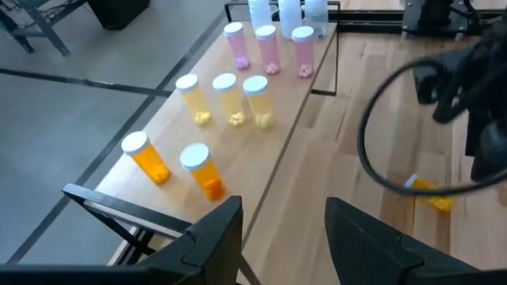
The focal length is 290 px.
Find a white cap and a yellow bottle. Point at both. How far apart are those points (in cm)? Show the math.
White cap: at (193, 158), depth: about 24.6 cm
Yellow bottle: at (139, 148), depth: about 27.0 cm
Offset across the image: about 5.8 cm
Depth offset = 27.0 - 24.6 = 2.4 cm
Straight-line distance = sqrt(offset across the image^2 + depth offset^2) = sqrt(5.8^2 + 2.4^2) = 6.3 cm
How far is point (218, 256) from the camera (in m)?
0.066
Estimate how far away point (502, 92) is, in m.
0.245
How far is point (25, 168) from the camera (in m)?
1.873
